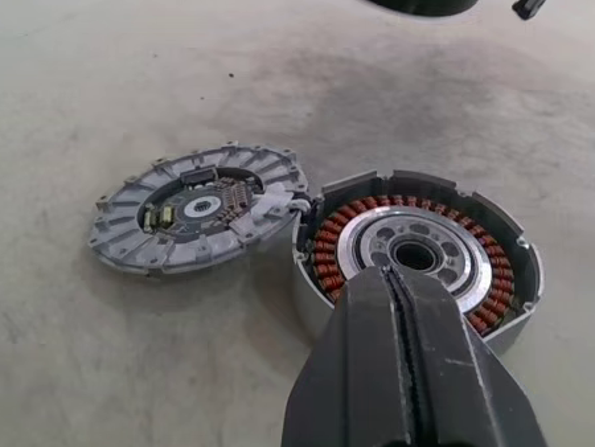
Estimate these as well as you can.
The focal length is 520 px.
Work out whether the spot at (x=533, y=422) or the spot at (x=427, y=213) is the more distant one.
The spot at (x=427, y=213).

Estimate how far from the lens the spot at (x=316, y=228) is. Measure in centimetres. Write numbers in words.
Twenty-one centimetres.

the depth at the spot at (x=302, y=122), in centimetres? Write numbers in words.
Twenty-nine centimetres.

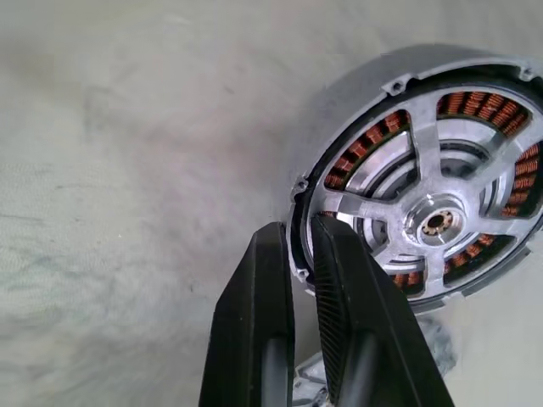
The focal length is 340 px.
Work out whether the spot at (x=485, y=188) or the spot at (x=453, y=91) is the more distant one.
The spot at (x=485, y=188).

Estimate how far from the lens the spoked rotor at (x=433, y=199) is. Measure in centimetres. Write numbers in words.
Ten centimetres.

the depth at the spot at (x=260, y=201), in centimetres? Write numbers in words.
Twelve centimetres.

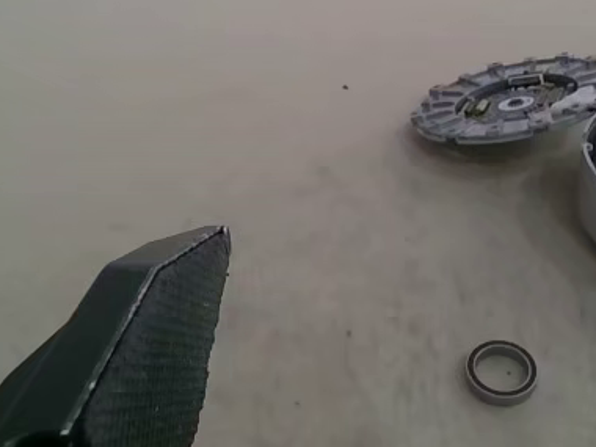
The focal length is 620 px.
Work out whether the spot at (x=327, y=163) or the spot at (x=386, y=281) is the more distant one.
The spot at (x=327, y=163).

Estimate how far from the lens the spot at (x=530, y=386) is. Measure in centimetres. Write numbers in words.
Fifteen centimetres.

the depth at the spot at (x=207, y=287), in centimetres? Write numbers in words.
Ten centimetres.

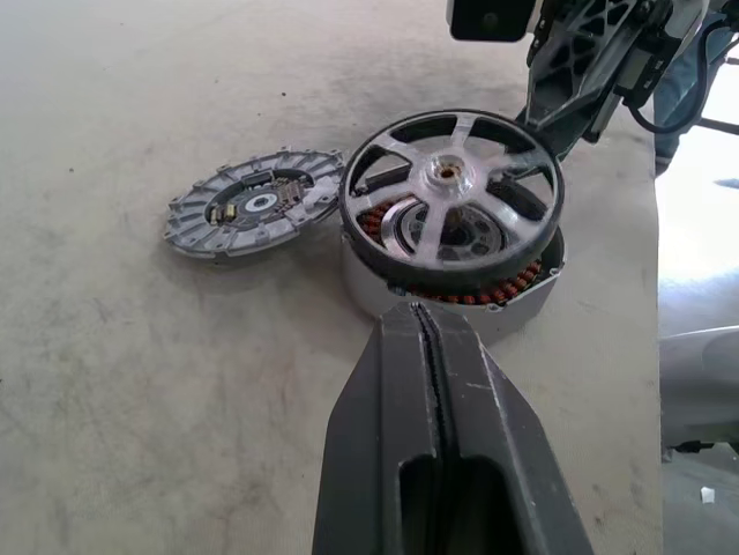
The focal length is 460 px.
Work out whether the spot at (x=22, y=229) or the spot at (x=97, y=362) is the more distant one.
The spot at (x=22, y=229).

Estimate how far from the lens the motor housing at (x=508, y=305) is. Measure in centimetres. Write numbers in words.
Sixteen centimetres.

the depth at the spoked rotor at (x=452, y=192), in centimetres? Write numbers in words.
Sixteen centimetres.

